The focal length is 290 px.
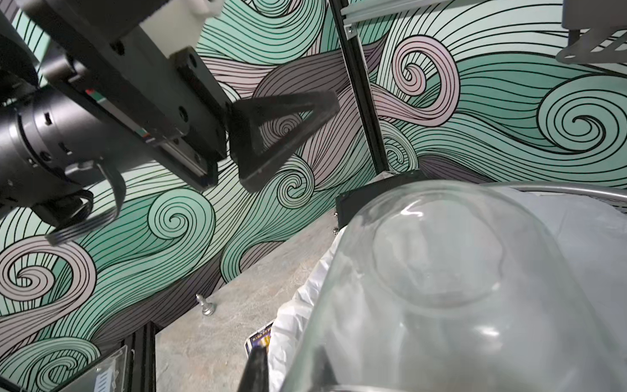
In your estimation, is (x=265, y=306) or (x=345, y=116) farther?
(x=345, y=116)

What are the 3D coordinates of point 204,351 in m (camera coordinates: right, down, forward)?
(-0.232, 0.306, 0.585)

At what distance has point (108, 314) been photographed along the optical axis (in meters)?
0.653

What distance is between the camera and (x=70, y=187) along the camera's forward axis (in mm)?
166

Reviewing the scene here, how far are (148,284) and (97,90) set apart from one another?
69.2 centimetres

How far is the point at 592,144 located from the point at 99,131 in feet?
1.822

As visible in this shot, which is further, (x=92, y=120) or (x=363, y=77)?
(x=363, y=77)

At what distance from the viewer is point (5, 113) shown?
0.140 metres

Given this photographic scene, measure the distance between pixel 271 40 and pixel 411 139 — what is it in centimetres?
38.5

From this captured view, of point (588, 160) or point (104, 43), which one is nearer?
point (104, 43)

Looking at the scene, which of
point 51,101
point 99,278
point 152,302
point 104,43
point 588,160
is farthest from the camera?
point 152,302

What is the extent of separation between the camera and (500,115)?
501mm

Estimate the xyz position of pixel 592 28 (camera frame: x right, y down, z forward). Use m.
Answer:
(0.204, -0.115, 0.230)

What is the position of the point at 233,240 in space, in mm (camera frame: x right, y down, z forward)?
(-215, 111, 751)

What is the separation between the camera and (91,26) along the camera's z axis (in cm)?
9.6

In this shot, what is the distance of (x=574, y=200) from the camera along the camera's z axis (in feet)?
0.723

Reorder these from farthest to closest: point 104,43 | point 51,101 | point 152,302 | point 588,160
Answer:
point 152,302 → point 588,160 → point 51,101 → point 104,43

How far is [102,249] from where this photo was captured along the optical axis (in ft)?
1.971

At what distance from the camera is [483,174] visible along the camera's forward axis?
1.912 ft

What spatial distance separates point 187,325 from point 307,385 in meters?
0.608

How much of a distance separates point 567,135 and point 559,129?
0.013 meters

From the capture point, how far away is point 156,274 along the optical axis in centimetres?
67.9

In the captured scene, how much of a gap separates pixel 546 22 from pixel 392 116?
1.147ft
